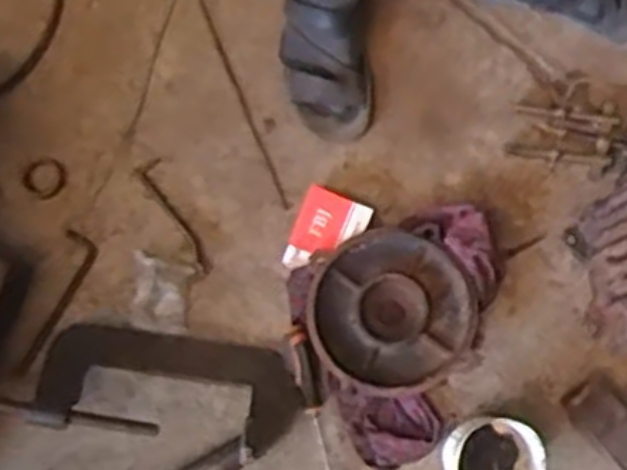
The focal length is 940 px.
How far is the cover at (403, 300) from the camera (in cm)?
107.3
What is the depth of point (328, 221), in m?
1.079
